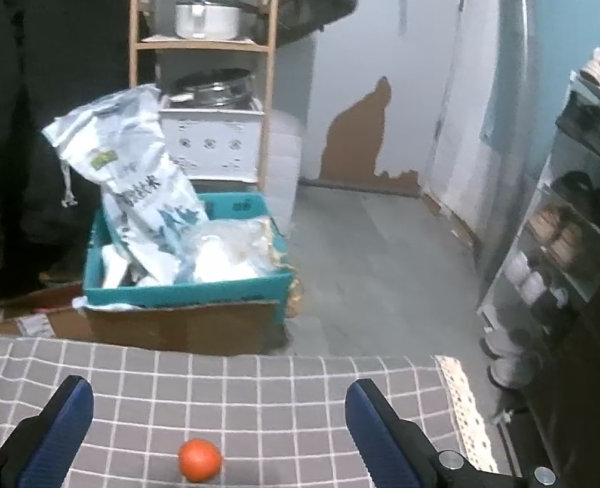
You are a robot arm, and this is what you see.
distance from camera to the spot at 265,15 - 75 cm
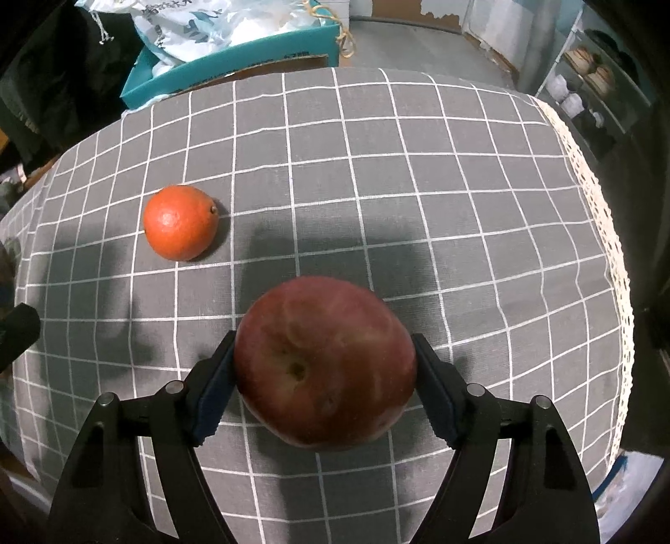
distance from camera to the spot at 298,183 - 16 cm
